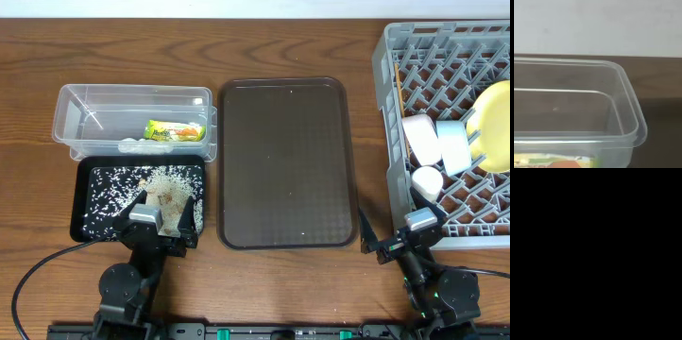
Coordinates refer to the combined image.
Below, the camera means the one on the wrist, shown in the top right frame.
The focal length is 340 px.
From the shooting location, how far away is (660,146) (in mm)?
391

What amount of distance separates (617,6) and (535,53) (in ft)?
0.526

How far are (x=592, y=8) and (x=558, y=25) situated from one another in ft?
0.204

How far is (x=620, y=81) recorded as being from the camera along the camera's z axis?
307 mm

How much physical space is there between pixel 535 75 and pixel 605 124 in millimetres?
90

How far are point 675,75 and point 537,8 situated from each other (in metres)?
0.248

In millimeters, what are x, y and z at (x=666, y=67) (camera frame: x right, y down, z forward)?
(119, -27, 592)

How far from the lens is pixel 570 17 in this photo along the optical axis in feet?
1.892

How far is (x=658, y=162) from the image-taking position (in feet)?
1.198

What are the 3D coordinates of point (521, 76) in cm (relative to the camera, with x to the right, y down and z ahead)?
(-7.4, -0.7, 33.8)

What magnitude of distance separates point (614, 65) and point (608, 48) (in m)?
0.279

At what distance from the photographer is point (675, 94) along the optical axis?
0.509 m

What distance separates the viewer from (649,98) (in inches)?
18.16

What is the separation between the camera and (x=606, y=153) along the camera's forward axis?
245 millimetres

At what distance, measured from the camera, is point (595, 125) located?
0.375 metres

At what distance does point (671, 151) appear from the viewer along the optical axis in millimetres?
382

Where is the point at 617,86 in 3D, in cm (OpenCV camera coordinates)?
(1.8, 0.3, 31.8)
